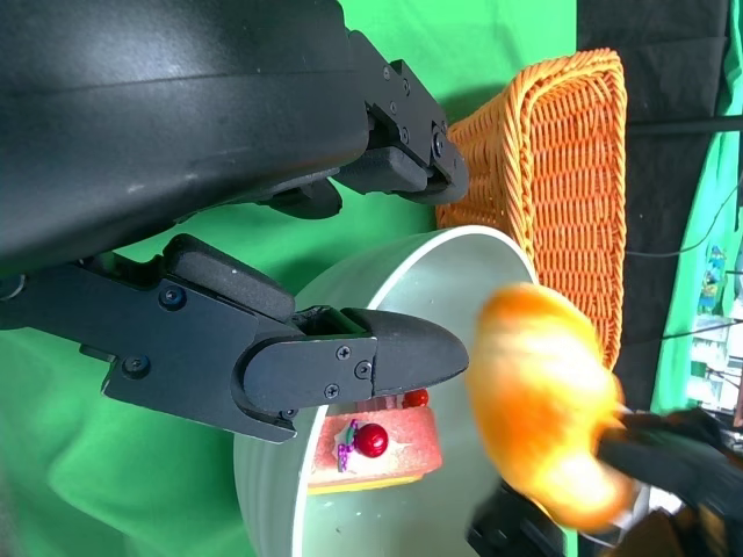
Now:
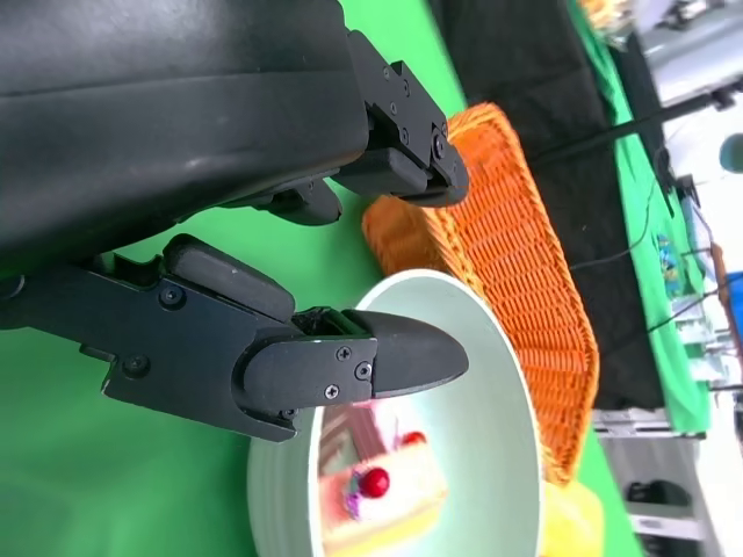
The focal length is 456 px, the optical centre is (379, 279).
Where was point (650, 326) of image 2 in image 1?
[667, 334]
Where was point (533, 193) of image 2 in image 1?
[620, 168]
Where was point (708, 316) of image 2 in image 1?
[730, 341]
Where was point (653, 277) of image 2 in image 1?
[690, 287]
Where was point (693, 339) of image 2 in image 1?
[704, 358]
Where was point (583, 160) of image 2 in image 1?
[671, 144]
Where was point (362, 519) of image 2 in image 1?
[349, 471]
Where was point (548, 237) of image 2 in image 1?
[616, 221]
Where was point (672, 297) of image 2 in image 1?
[701, 313]
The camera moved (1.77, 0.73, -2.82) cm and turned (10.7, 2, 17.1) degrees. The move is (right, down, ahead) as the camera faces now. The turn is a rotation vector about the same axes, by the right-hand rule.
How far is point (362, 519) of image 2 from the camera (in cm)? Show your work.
Same point in image 1: (349, 471)
Lens distortion: small
With the camera's turn undone = (349, 471) rotated by (-10.7, -2, -17.1) degrees = (407, 583)
Parallax in y = 583 − 519 = 64 px
Pixels from centre = 583 − 279 = 304 px
Depth = (focal length × move down − pixels from centre × move ahead) ÷ parallax = (456 × 0.73 − 304 × (-2.82)) ÷ 64 = (332.88 − (-857.28)) ÷ 64 = 1190.16 ÷ 64 = 18.6 cm
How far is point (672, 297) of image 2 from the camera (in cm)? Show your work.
Same point in image 1: (701, 313)
Lens distortion: small
With the camera's turn undone = (701, 313) rotated by (-10.7, -2, -17.1) degrees = (690, 303)
Parallax in x = 690 − 672 = 18 px
Pixels from centre = 690 − 379 = 311 px
Depth = (focal length × move right − pixels from centre × move ahead) ÷ parallax = (456 × 1.77 − 311 × (-2.82)) ÷ 18 = (807.12 − (-877.02)) ÷ 18 = 1684.14 ÷ 18 = 93.6 cm
